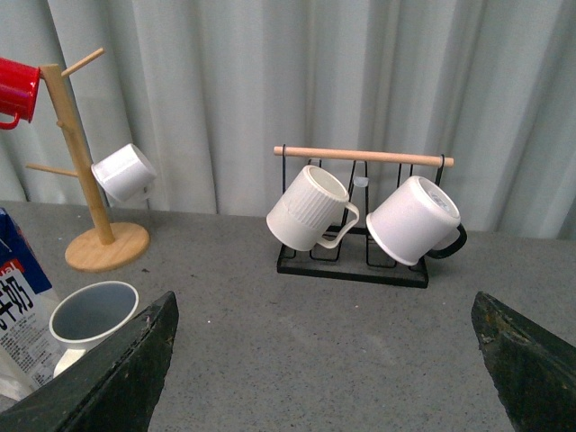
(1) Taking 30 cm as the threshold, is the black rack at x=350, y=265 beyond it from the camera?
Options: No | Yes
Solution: Yes
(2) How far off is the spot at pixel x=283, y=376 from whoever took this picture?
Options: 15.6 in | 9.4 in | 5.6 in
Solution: 15.6 in
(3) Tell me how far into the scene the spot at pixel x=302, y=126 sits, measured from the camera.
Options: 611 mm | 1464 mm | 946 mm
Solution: 611 mm
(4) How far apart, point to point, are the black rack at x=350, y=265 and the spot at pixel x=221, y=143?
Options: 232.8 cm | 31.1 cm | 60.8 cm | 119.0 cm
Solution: 31.1 cm
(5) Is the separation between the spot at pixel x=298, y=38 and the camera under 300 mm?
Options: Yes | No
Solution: No
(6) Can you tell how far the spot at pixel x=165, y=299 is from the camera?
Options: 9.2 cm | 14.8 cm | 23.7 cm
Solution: 9.2 cm
